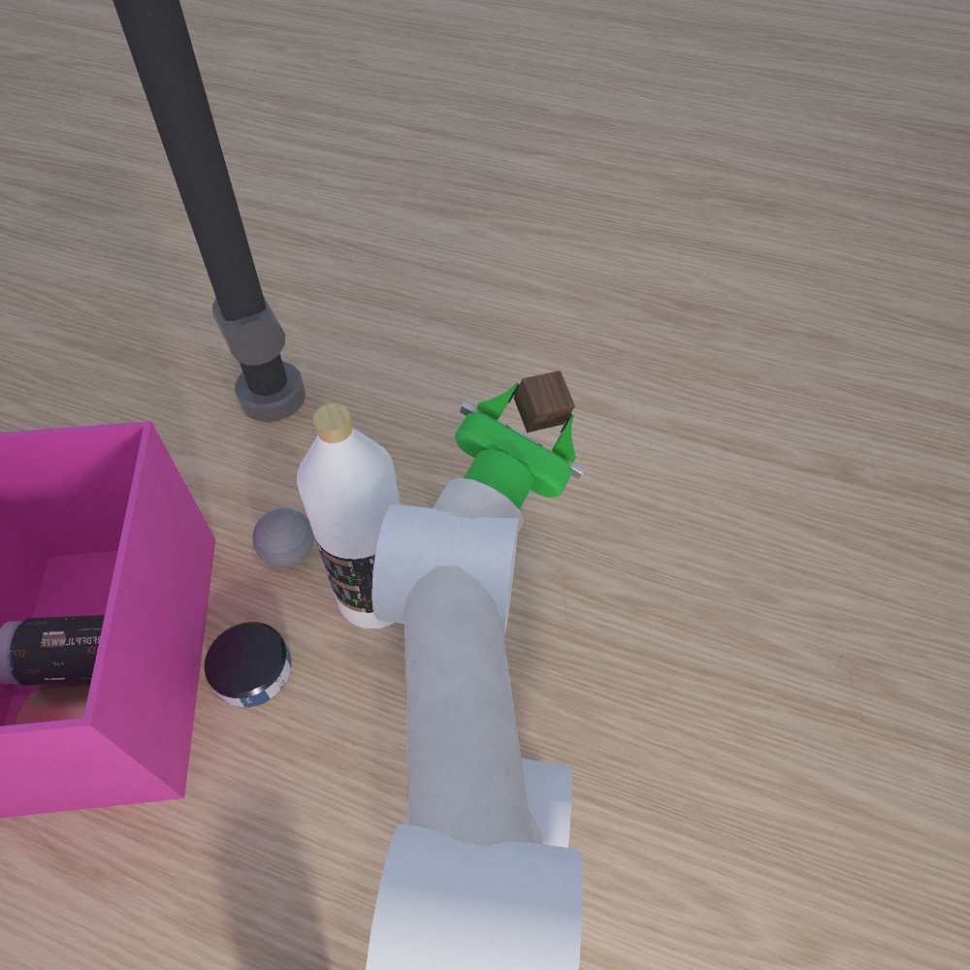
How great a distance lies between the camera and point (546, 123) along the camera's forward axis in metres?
1.471

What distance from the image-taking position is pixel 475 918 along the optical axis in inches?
15.92

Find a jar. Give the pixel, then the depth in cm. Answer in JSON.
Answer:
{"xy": [49, 650], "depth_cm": 73.5}

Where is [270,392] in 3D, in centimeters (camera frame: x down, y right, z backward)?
(-12.3, -28.4, -100.7)

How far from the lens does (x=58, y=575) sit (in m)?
0.888

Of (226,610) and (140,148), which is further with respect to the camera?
(140,148)

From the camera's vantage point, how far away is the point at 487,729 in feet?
1.652

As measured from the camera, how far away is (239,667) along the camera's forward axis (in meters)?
0.789

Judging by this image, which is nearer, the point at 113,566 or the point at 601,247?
the point at 113,566

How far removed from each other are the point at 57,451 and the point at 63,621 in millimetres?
169

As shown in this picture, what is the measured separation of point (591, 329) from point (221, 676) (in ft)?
2.307

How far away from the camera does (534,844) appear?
1.491 ft

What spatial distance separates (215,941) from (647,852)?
400mm

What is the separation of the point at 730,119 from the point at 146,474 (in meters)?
1.307

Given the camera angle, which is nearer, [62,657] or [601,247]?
[62,657]

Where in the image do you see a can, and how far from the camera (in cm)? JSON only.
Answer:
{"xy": [247, 664], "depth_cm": 79.1}

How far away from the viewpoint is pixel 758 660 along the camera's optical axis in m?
0.832

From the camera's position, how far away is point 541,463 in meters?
0.694

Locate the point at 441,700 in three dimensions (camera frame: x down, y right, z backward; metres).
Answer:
(0.147, -0.029, -0.518)
